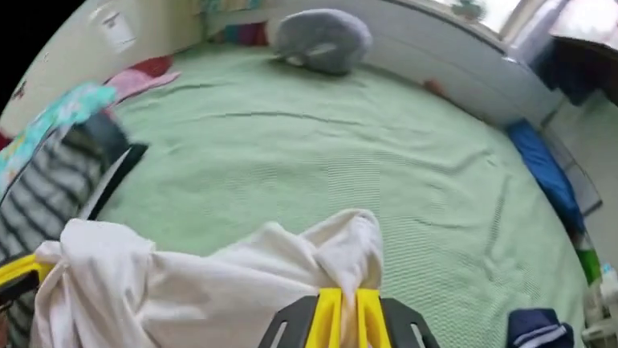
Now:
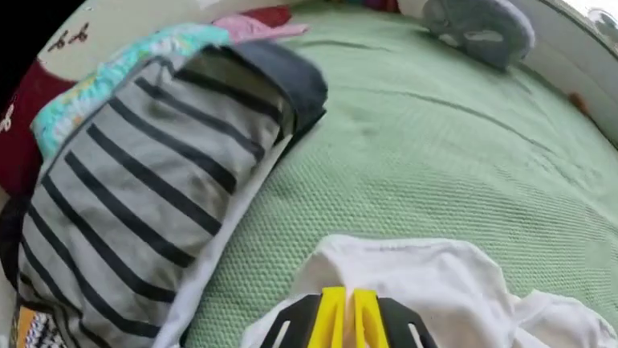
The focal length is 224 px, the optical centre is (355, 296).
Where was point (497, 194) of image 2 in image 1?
[257, 164]
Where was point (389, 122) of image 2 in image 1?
[190, 141]
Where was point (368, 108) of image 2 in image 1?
[181, 135]
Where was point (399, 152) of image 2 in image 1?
[187, 159]
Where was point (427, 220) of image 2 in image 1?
[191, 196]
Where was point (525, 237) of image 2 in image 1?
[279, 186]
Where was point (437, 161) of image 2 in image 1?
[213, 157]
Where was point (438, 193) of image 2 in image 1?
[205, 177]
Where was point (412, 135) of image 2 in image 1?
[202, 145]
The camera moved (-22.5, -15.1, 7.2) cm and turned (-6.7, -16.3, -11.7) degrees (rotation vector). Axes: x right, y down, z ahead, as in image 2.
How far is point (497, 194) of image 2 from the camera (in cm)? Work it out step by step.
In image 1: (257, 164)
Lens distortion: too large to triangulate
Estimated depth: about 26.3 cm
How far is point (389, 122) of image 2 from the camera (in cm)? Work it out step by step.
In image 1: (190, 141)
Lens distortion: too large to triangulate
Estimated depth: about 28.5 cm
